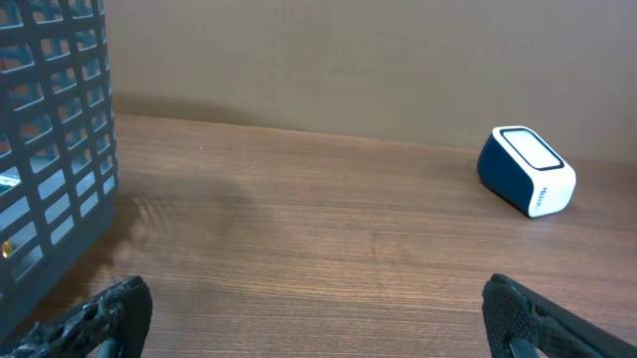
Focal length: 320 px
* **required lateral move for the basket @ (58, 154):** Left.
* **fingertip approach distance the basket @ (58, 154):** 0.150 meters.
